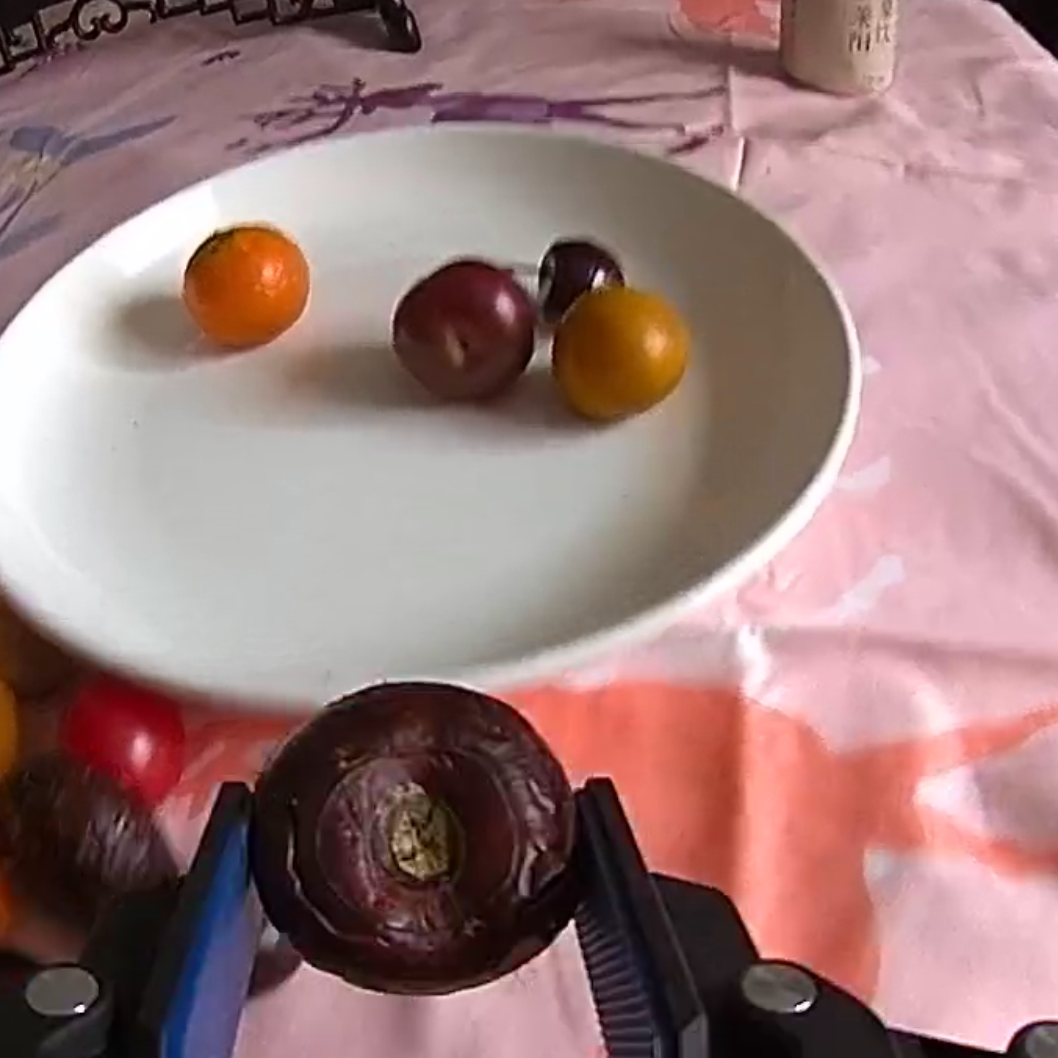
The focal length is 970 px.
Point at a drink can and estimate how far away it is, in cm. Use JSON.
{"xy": [841, 2], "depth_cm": 38.8}
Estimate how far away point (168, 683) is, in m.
0.185
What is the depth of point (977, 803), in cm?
17.6
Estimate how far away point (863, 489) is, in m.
0.239
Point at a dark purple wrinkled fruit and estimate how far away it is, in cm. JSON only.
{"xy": [412, 836], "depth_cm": 10.8}
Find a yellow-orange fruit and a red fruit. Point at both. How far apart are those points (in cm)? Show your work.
Yellow-orange fruit: pixel (620, 349), depth ≈ 24.4 cm
Red fruit: pixel (124, 739), depth ≈ 19.1 cm
Offset in the image plane ≈ 14.6 cm
Depth offset = 24.4 - 19.1 = 5.3 cm
Total distance = √(offset in the image plane² + depth offset²) = √(14.6² + 5.3²) = 15.5 cm
